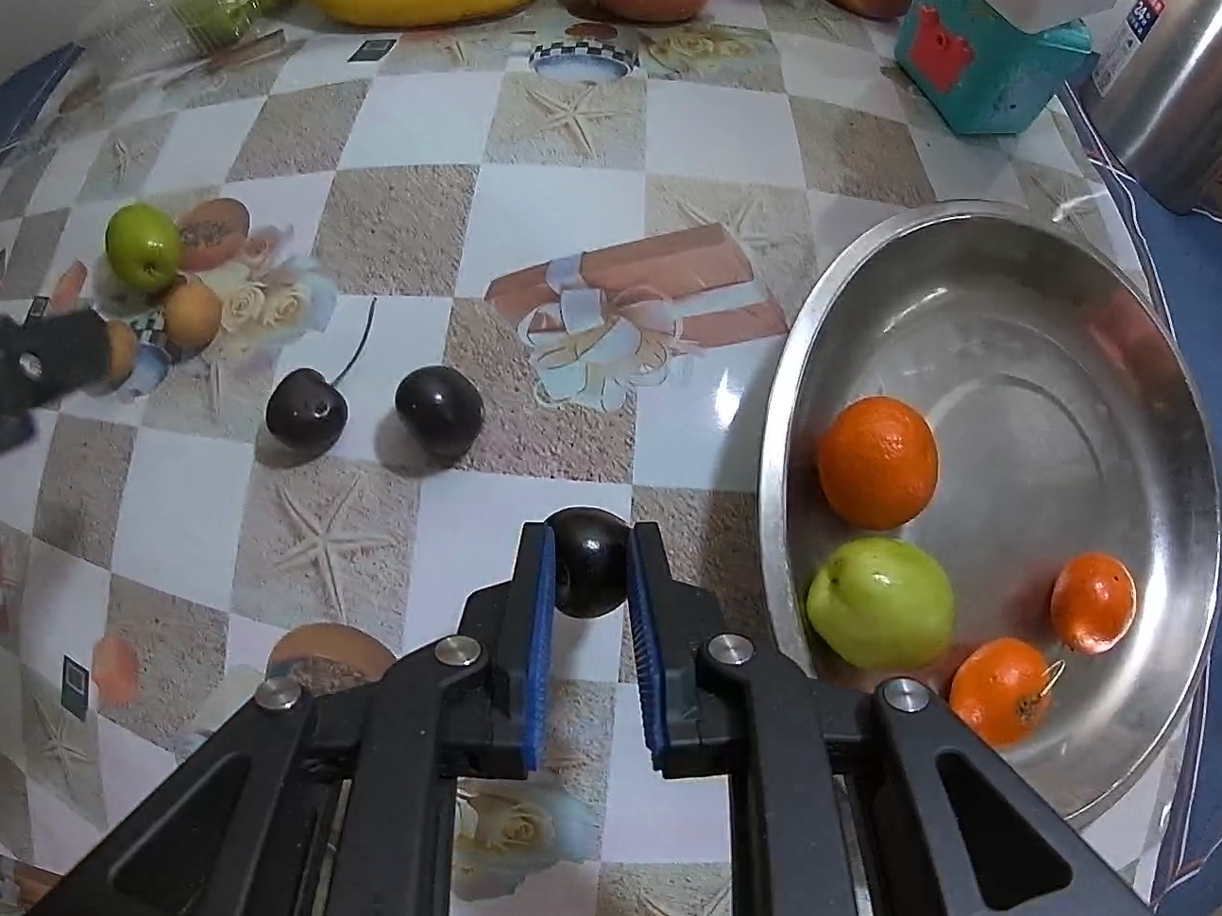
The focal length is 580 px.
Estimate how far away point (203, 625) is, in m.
0.161
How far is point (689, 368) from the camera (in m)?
0.190
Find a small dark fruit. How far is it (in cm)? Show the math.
Position in the image: (591, 560)
Edge pixels: (585, 507), (599, 617)
Apparent span = sqrt((599 - 585)**2 + (617 - 507)**2) = 111 px
True span ~ 2.6 cm
Depth = focal length * true span / apparent span = 580 * 2.6 / 111 = 13.6 cm
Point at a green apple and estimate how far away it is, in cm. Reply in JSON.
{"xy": [881, 602], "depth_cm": 12.8}
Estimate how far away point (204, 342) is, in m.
0.194
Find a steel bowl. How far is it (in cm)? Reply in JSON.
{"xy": [1049, 310], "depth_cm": 18.8}
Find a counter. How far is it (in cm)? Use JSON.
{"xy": [416, 140], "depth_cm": 22.7}
